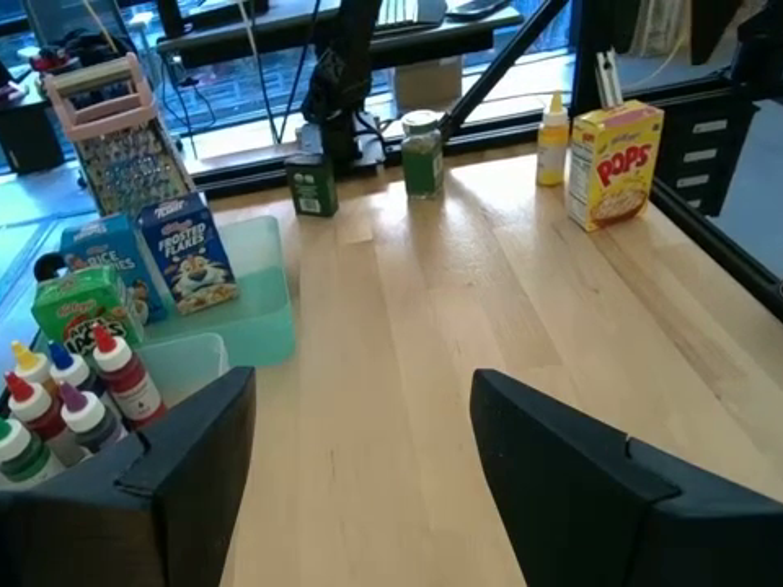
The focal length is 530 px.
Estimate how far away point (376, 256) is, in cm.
63.0
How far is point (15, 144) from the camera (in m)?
3.271
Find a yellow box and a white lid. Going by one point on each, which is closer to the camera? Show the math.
Yellow box: pixel (614, 131), depth ≈ 52.5 cm
White lid: pixel (5, 449), depth ≈ 37.8 cm
Depths: 37.8 < 52.5
Closer: white lid
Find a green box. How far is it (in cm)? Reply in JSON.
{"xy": [85, 299], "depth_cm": 46.6}
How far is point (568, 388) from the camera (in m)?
0.436
